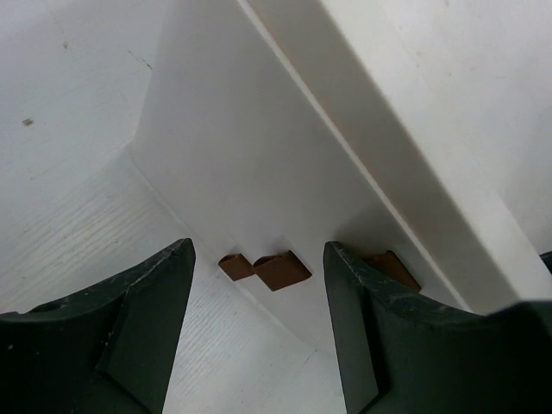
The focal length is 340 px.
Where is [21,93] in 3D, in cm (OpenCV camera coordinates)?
(-19.3, -9.1, 26.1)

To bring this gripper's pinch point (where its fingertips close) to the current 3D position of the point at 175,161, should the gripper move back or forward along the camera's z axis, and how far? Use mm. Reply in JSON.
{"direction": "forward", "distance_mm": 66}

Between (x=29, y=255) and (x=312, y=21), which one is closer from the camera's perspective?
(x=312, y=21)

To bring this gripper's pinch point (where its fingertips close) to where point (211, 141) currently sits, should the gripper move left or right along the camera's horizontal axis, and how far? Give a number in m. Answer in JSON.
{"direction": "left", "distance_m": 0.022}

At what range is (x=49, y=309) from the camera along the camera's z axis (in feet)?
0.24

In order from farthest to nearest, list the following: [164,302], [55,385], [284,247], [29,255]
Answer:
[29,255]
[284,247]
[164,302]
[55,385]

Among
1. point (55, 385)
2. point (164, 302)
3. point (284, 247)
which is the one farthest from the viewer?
point (284, 247)

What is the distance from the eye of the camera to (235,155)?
0.511 ft

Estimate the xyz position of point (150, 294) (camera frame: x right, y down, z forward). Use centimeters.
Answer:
(-3.5, 2.5, 9.9)

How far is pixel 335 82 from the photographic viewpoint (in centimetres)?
9.2

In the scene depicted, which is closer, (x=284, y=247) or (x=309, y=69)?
(x=309, y=69)

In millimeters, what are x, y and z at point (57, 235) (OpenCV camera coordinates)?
(-164, 19, 259)

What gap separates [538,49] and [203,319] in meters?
0.29

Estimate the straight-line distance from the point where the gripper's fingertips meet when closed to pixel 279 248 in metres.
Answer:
0.05

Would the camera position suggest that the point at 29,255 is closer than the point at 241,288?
Yes

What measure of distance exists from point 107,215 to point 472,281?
262 millimetres

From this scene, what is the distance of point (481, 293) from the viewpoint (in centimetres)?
10.9

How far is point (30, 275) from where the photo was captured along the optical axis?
248mm

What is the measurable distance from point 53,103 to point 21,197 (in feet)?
0.26

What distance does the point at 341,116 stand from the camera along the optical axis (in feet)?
0.33

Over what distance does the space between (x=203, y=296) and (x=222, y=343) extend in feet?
0.15

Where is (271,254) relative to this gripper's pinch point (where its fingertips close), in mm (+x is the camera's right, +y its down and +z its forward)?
(6, 11, 62)

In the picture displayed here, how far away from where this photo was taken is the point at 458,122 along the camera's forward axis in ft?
0.36

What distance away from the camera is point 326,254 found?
14.3 cm

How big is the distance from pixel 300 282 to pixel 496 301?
0.12 m

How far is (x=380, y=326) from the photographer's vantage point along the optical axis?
0.240ft

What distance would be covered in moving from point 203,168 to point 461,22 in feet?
0.44
